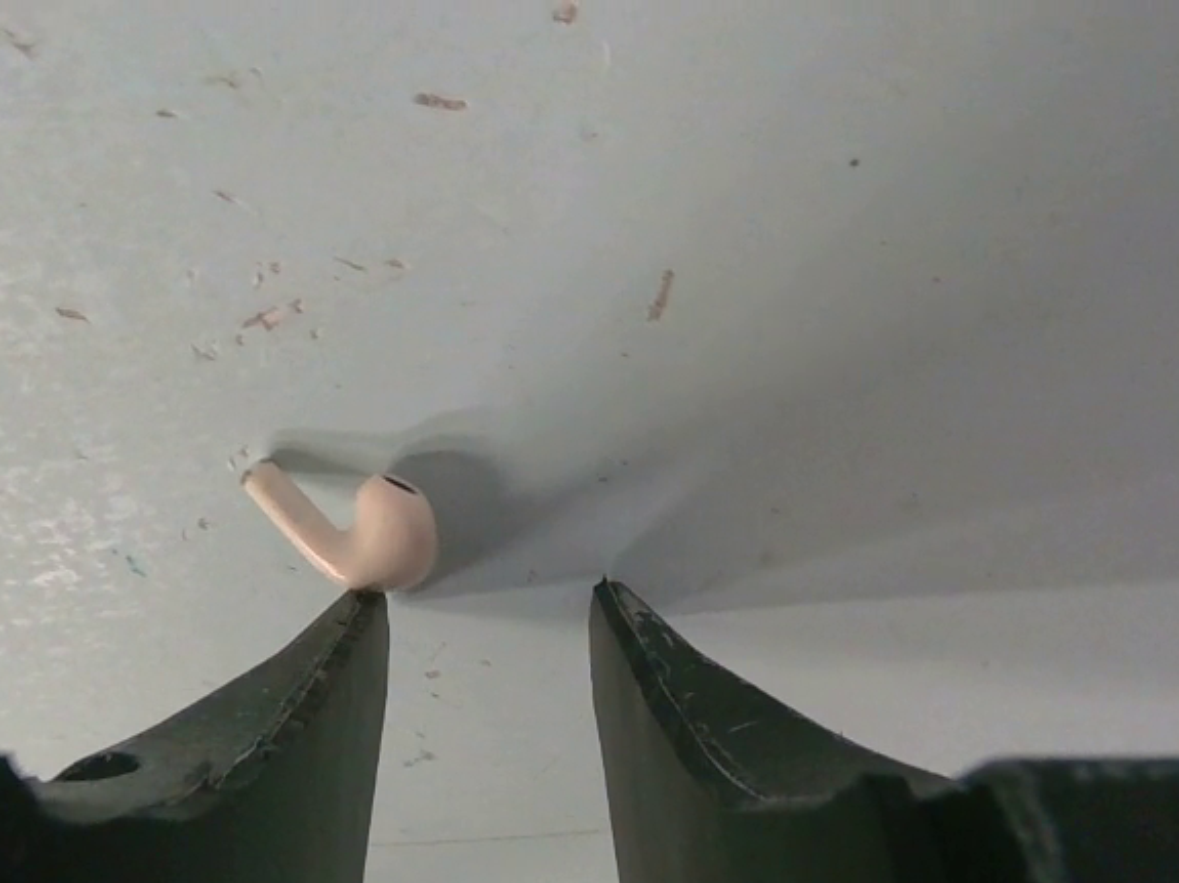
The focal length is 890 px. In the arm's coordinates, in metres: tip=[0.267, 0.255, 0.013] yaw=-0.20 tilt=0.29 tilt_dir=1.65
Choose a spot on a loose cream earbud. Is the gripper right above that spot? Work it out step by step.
Loose cream earbud: pixel (349, 535)
Where the gripper would land: (489, 588)
Offset right in the picture ≈ -0.023 m
Offset up in the picture ≈ 0.011 m
Picture right, in the arm's axes = (cos(yaw), sin(yaw)) = (cos(-0.20), sin(-0.20)) = (0.980, -0.199)
Picture up, in the arm's axes = (-sin(yaw), cos(yaw)) = (0.199, 0.980)
Move = offset right × picture right + offset up × picture up = -0.023 × (0.980, -0.199) + 0.011 × (0.199, 0.980) = (-0.020, 0.015) m
Goal = tip + move = (0.267, 0.255) + (-0.020, 0.015) = (0.247, 0.270) m
Length of the move = √((-0.020)² + 0.015²) = 0.025 m
Lined up (within 0.02 m)? 0.025 ≥ 0.02, so no
